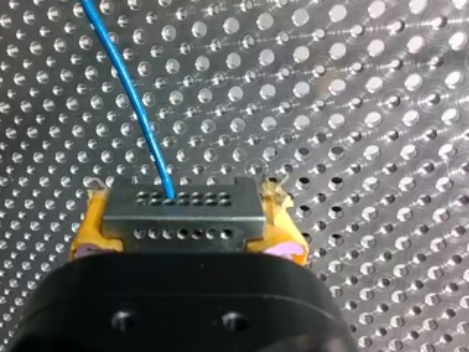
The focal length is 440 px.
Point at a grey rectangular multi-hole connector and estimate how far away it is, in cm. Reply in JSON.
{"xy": [210, 220], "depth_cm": 11.6}
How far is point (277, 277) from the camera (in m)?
0.082
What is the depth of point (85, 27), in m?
0.294
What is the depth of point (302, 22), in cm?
25.2
